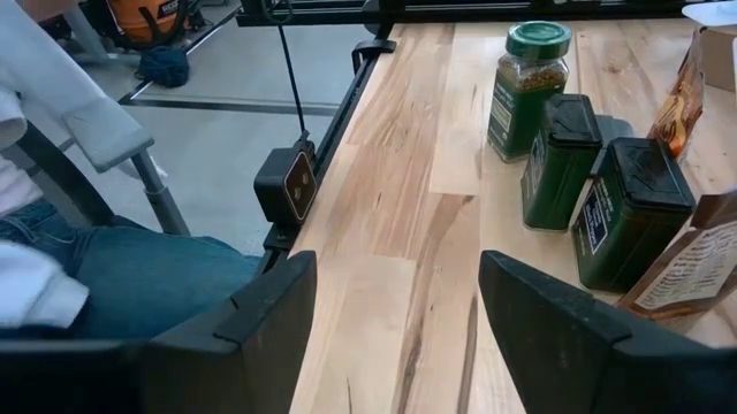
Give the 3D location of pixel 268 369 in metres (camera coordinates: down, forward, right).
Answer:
(0.030, 0.068, -0.018)

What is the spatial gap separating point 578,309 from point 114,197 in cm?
170.8

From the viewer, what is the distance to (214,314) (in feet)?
0.220

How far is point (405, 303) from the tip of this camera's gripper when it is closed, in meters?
0.147

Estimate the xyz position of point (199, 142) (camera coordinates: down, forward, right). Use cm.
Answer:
(-30.7, 178.4, -80.3)

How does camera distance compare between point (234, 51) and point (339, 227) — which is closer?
point (339, 227)

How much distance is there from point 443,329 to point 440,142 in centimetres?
19.7

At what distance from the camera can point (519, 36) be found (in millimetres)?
276

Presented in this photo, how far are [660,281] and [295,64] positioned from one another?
2260 millimetres

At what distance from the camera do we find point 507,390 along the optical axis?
20.4cm

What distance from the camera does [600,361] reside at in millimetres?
60

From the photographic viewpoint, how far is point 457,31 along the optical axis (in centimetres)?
55.0

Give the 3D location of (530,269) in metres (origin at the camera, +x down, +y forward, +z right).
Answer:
(0.016, 0.090, 0.040)

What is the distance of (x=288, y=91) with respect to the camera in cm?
203.5

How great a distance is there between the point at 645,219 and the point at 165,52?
264.4 cm

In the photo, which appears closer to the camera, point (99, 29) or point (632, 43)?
point (632, 43)

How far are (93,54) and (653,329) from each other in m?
3.293

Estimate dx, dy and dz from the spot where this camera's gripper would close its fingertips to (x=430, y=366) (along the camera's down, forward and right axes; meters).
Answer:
(0.076, 0.109, 0.026)

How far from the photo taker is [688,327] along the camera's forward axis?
0.202 m

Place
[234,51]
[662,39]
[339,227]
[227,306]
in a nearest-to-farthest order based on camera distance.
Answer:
[227,306] → [339,227] → [662,39] → [234,51]

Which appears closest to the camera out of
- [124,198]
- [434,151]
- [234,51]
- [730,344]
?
[730,344]

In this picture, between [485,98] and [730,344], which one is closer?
[730,344]

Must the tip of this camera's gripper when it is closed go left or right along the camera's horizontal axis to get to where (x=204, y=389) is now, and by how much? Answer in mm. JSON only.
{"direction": "left", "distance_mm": 31}

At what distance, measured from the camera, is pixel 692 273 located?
0.163 m

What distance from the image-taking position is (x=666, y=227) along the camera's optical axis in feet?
0.625

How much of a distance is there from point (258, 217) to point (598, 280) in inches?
50.22

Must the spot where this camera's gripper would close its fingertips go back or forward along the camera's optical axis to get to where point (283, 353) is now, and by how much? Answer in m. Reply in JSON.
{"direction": "back", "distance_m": 0.033}
